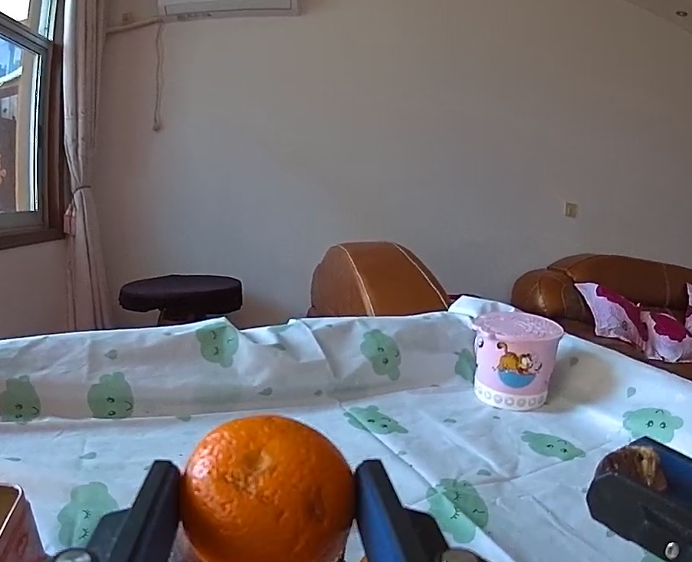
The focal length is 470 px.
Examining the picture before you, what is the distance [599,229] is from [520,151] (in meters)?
0.749

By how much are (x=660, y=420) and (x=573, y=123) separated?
9.318ft

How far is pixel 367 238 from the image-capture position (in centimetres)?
260.9

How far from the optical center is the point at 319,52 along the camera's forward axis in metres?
2.439

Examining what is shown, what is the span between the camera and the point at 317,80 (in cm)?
246.1

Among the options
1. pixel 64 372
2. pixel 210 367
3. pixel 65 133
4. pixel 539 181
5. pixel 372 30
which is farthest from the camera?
pixel 539 181

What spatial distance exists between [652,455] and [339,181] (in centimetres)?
249.1

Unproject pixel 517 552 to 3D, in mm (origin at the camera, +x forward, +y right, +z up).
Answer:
(233, 110, -155)

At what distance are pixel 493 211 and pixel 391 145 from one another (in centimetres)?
70.4

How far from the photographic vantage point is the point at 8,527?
0.153 m

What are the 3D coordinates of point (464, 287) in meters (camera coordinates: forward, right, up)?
(2.713, 0.698, -0.024)

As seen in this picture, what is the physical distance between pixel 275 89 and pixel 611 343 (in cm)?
213.8

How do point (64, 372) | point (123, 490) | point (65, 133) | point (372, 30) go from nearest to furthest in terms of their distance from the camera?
point (123, 490), point (64, 372), point (65, 133), point (372, 30)

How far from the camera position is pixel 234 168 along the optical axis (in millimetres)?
2465

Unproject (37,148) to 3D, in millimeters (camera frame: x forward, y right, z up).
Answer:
(1880, -1460, 720)

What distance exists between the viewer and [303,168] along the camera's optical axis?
2.516 m

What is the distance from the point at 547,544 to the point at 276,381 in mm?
291

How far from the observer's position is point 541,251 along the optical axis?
2.742 metres

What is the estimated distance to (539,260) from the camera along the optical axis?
9.021 ft

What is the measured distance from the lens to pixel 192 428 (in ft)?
1.220

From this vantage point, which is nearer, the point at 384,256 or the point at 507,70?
the point at 384,256

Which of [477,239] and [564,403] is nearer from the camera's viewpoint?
[564,403]

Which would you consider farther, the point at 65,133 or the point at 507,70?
the point at 507,70
